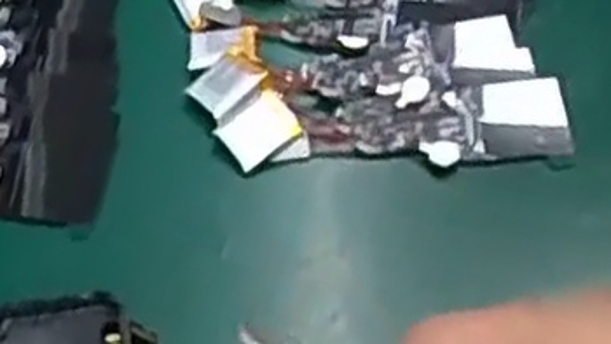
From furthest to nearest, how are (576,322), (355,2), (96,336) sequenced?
(355,2) → (96,336) → (576,322)

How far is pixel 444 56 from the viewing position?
40.7cm

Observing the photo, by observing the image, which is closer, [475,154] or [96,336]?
[96,336]

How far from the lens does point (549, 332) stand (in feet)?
0.801

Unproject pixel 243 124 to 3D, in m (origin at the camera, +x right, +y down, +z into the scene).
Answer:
(-0.021, -0.016, 0.390)

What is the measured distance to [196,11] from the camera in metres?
0.434

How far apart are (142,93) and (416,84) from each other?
0.307ft

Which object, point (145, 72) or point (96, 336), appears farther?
point (145, 72)

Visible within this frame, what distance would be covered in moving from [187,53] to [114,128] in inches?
1.73

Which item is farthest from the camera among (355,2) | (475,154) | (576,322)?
(355,2)

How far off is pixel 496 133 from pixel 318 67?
65 millimetres

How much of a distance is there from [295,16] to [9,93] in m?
0.106

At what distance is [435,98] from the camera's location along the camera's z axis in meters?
0.397

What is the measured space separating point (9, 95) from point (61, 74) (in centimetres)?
1.9

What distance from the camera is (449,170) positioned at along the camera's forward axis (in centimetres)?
38.7

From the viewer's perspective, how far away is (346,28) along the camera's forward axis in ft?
1.380

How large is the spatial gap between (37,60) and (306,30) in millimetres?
96

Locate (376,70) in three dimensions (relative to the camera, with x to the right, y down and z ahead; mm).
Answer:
(24, -34, 405)

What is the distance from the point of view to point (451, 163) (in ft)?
1.268

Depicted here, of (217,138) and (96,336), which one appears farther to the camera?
(217,138)

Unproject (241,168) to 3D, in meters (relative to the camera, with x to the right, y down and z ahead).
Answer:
(-0.021, -0.001, 0.389)

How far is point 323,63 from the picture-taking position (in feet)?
1.348

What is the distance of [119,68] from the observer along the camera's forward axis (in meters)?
0.412
